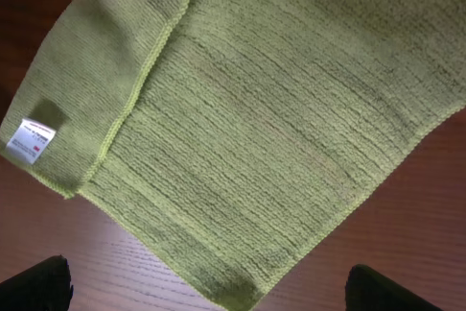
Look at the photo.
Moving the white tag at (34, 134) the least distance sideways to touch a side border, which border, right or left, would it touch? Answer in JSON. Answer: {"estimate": "left"}
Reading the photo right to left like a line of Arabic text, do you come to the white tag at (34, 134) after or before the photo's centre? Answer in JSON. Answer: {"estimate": "after"}
